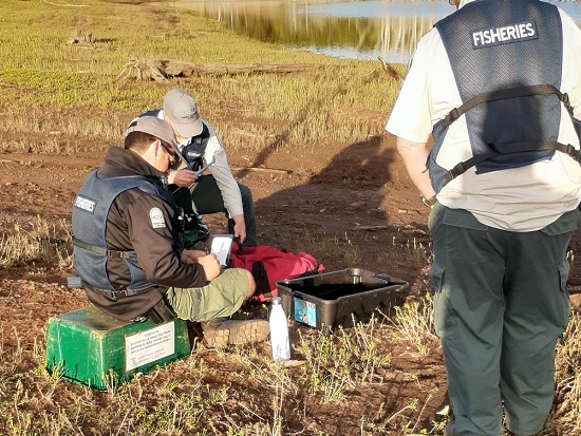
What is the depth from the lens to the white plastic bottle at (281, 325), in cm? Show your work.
Opposite edges: (276, 295), (282, 362)
True size across the line of sight ≈ 36.1 cm
Size in the image = √((282 - 276)² + (362 - 295)²) = 67 px
Focal length ≈ 780 px
Distance = focal length × true size / size in the image = 780 × 36.1 / 67 = 420.3 cm
